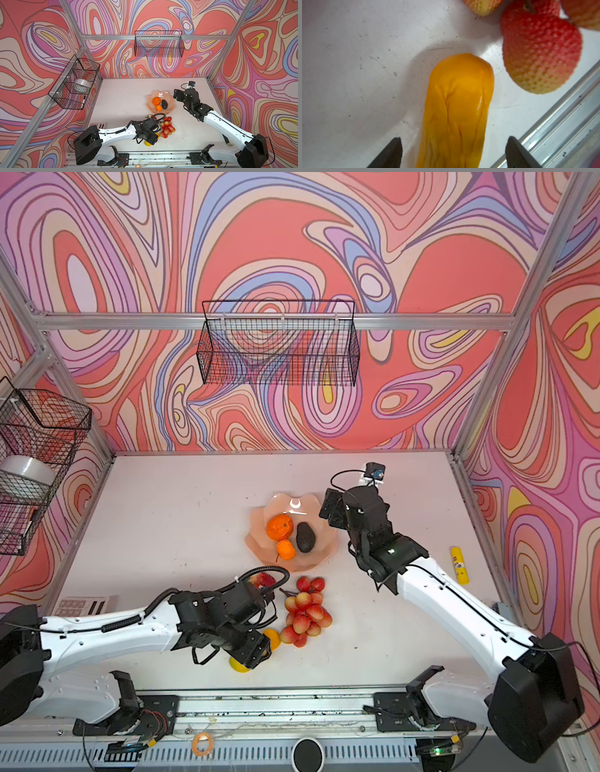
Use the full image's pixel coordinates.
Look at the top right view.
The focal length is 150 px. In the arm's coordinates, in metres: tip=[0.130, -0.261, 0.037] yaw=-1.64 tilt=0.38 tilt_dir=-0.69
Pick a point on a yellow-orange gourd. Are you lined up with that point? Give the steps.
Yellow-orange gourd: pixel (457, 112)
Spot straight below the gripper: (449, 148)
Gap right in the image ≈ 0.002 m
Gap up in the image ≈ 0.027 m
Image right, in the arm's axes = (cos(yaw), sin(yaw)) = (cos(-1.64), sin(-1.64)) = (-0.069, -0.998)
Image up, in the arm's axes = (-sin(yaw), cos(yaw)) = (0.998, -0.069)
Move = gap right × image right + gap up × image up = 0.002 × (-0.069, -0.998) + 0.027 × (0.998, -0.069) = (0.027, -0.004) m
New position = tip + move = (0.130, -0.261) + (0.027, -0.004) = (0.157, -0.265) m
Distance to move = √(0.027² + (-0.004)²) = 0.027 m
Lined up (within 0.02 m)? 0.027 ≥ 0.02, so no
